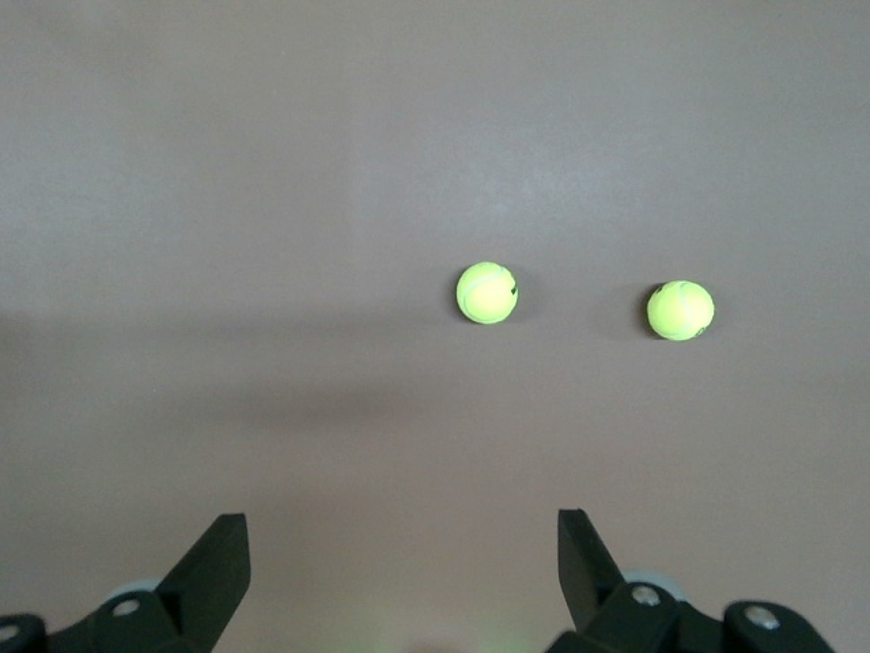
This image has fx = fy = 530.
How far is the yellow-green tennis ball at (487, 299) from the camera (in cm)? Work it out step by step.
Actual span ≈ 6.7 cm
Edge pixels: (487, 261), (487, 324)
Span in the image = 324 − 261 = 63 px
Distance from the camera = focal length × actual span / span in the image = 530 × 6.7 / 63 = 56.4 cm
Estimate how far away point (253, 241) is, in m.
0.604
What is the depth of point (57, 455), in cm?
64.6
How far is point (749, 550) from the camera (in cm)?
66.2
